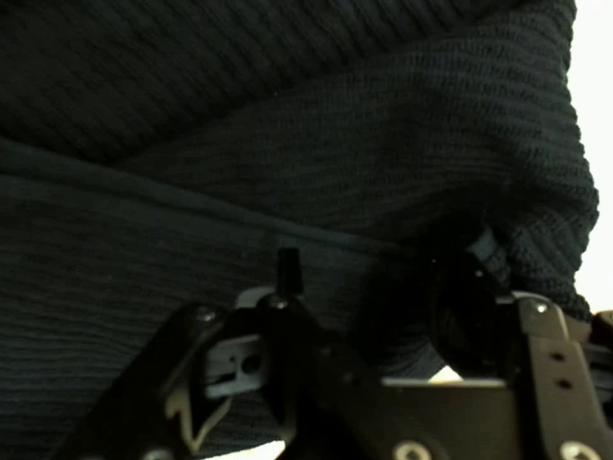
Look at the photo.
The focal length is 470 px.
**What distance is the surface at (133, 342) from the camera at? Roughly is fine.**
I'd say 194 mm.

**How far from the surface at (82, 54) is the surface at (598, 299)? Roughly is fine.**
Looks like 250 mm.

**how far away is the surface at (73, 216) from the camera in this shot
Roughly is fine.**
That's 189 mm.

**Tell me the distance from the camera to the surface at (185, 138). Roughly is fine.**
Close to 179 mm.

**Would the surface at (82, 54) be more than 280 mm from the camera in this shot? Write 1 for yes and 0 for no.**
0

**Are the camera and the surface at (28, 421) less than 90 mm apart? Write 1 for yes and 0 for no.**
0

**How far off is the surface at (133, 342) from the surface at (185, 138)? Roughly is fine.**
87 mm or so.

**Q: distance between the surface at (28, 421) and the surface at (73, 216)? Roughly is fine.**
Straight line: 89 mm.

